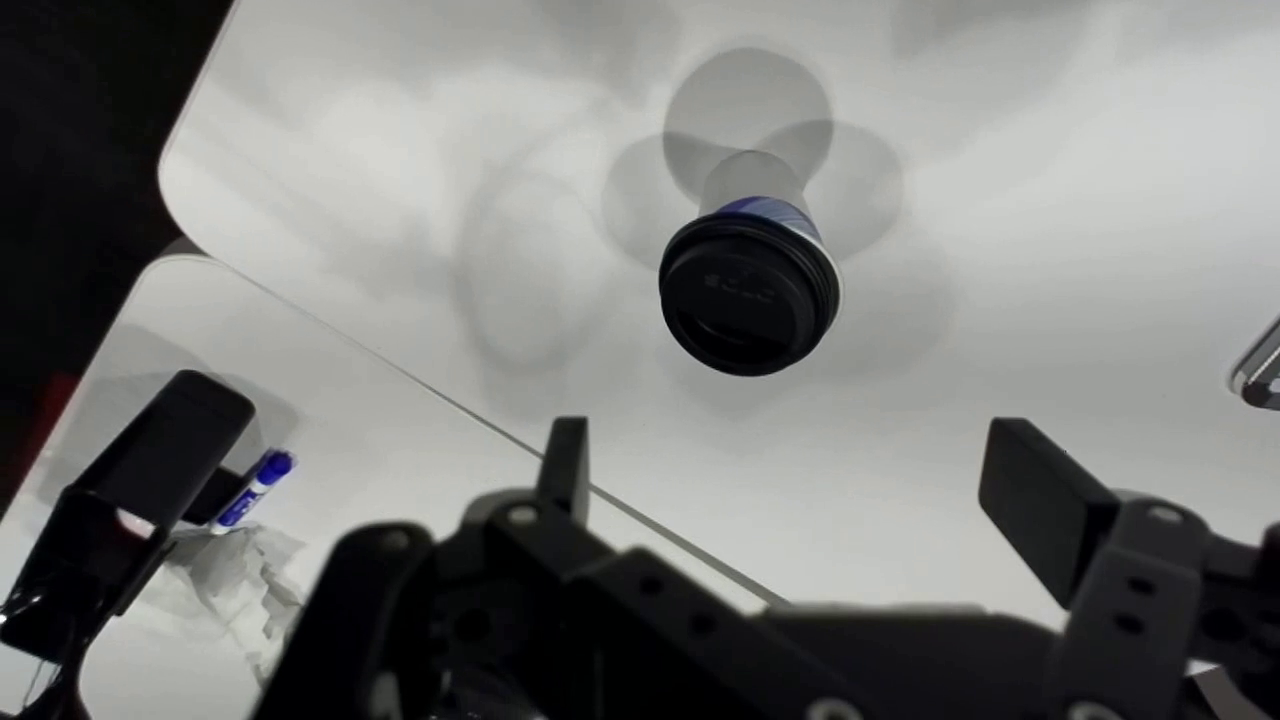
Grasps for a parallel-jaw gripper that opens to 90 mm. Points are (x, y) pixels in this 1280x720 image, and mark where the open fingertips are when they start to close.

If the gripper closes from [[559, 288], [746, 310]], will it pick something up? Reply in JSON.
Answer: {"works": false, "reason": "finger_hits_object"}

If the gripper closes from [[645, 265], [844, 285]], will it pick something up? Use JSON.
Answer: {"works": true}

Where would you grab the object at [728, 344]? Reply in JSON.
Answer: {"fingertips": [[646, 285], [850, 263]]}

